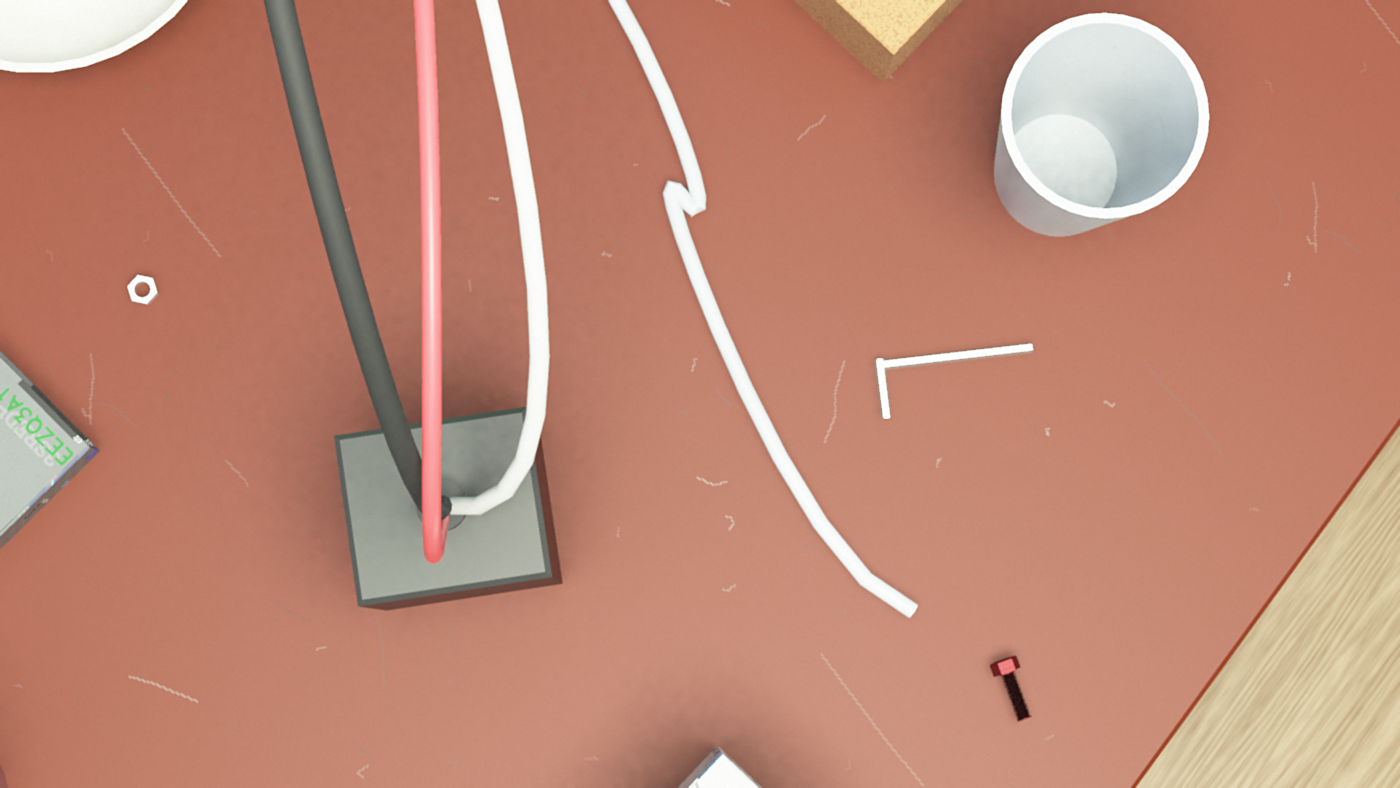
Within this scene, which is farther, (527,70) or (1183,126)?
(527,70)

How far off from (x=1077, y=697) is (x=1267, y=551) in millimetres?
90

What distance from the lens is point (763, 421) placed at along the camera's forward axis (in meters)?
1.055

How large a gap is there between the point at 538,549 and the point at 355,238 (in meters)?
0.175

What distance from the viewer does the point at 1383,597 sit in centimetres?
197.0

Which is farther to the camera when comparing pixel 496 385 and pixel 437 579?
pixel 496 385

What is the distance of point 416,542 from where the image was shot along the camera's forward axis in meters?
0.953

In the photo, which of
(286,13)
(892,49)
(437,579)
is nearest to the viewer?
(286,13)

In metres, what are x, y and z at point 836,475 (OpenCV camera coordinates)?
(0.051, 0.031, 1.059)

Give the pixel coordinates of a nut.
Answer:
(137, 283)

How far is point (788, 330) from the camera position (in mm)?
1064

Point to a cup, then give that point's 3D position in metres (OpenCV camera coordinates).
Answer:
[1097, 124], at (0.150, -0.102, 1.065)

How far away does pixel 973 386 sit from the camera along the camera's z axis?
1.063 meters

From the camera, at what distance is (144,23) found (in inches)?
41.27

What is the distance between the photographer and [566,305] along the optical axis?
106.4 centimetres

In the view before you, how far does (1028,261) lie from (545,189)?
0.607 feet

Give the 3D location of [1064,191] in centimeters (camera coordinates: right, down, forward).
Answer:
(13.8, -7.7, 106.6)

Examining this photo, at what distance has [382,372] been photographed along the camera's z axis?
773 millimetres

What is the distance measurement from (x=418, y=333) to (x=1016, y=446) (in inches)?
9.03
